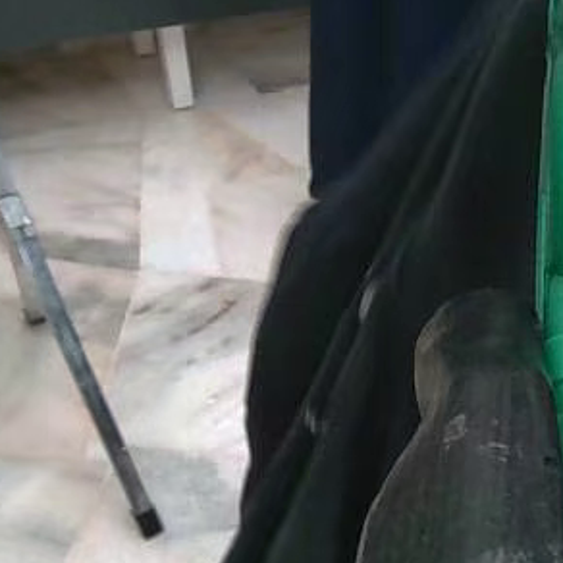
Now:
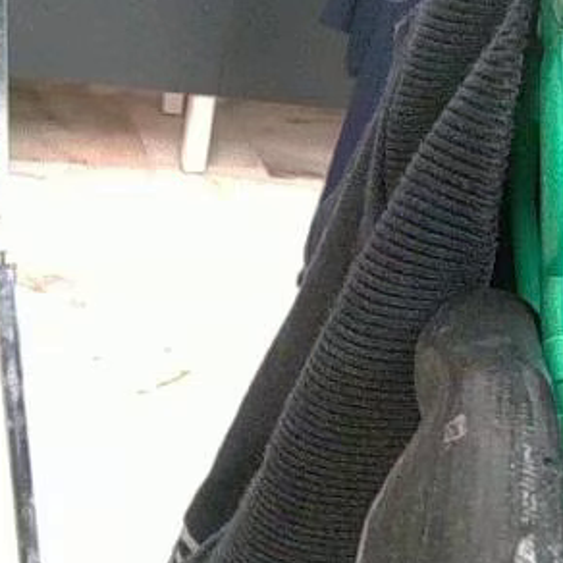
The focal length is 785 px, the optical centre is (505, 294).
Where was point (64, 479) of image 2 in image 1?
[148, 426]
